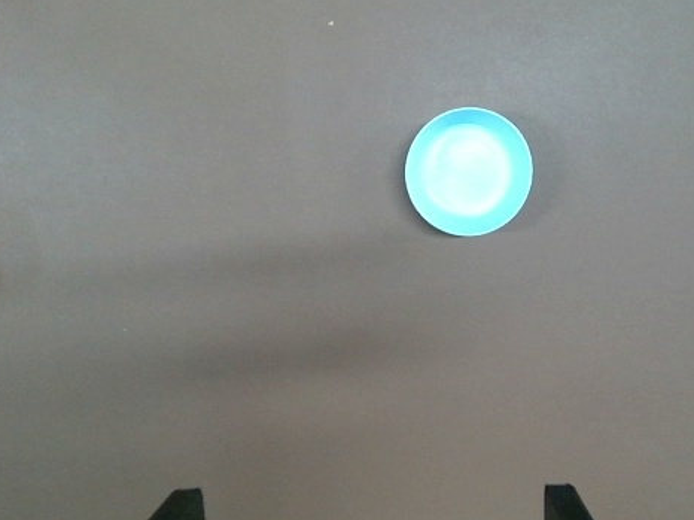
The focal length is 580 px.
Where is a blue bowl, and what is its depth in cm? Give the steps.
Location: (471, 157)
Endpoints: (469, 108), (469, 236)
Size in pixels = 236 − 108 = 128 px
Actual size ≈ 12.4 cm
Depth = focal length × actual size / size in pixels = 580 × 12.4 / 128 = 56.2 cm
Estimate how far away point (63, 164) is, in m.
0.602
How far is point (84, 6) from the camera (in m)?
0.566
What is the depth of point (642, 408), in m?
0.640
